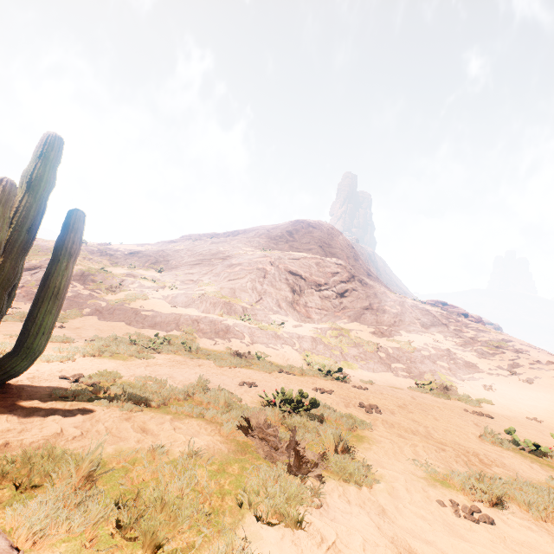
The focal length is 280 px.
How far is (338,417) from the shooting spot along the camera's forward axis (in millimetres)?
5977

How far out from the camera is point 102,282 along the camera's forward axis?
2186 cm

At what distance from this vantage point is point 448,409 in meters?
10.1

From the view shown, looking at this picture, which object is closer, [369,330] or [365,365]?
[365,365]

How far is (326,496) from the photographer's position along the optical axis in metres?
2.93

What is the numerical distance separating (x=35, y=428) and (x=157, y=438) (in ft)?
4.40

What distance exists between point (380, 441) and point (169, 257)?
34.1 meters

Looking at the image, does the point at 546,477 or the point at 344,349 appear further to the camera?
the point at 344,349

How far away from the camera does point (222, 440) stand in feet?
12.3

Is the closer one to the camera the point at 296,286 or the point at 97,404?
the point at 97,404

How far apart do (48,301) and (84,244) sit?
3580cm

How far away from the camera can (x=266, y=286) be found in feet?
80.5

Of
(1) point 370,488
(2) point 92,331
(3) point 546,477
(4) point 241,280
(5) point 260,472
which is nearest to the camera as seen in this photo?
(5) point 260,472

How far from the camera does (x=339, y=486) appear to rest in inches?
127

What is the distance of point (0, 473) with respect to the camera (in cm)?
218

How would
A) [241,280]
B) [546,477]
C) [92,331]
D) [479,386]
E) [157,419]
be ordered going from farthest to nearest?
[241,280], [479,386], [92,331], [546,477], [157,419]

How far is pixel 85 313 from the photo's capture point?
1661 centimetres

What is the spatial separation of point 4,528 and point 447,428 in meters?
8.57

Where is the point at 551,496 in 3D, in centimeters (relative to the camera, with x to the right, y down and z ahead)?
(395, 315, 398)

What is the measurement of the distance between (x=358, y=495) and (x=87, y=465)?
9.18 ft

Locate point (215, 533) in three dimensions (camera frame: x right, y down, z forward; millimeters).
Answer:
(-464, 1953, 2107)

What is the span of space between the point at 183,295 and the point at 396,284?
68886 millimetres

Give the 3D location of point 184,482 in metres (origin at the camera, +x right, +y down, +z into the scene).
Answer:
(-0.82, 1.84, 2.48)
